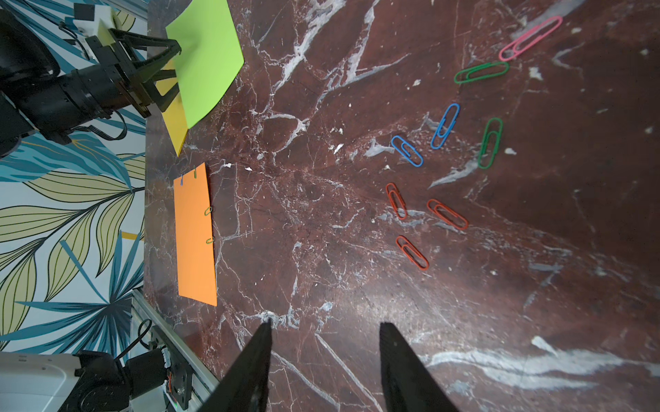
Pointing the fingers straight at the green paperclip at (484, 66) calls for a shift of 0.098 metres to the right and 0.094 metres up.
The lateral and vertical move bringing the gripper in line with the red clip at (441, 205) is 0.078 metres to the right and 0.016 metres up.
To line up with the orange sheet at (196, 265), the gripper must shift left.
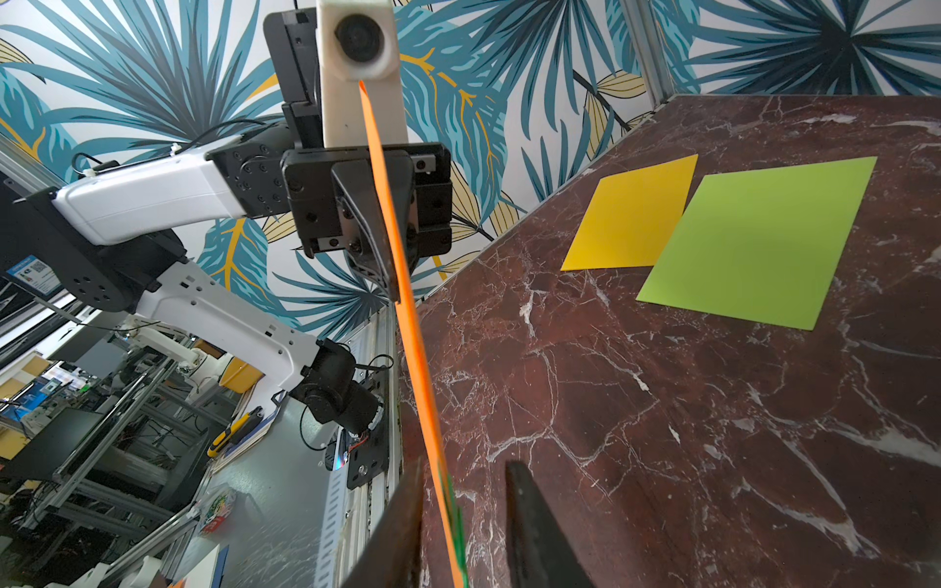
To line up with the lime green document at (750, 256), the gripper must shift right.
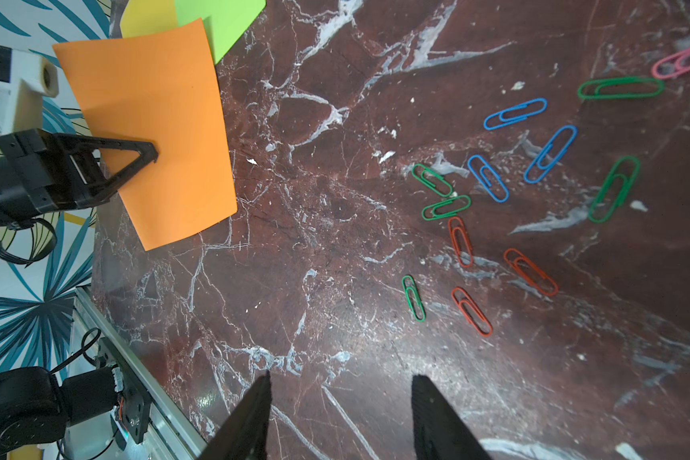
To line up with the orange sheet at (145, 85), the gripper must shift left.
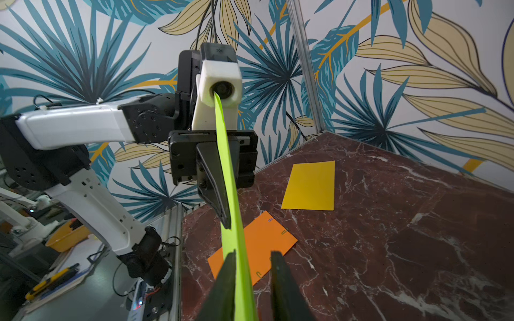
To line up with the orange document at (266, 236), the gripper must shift right.
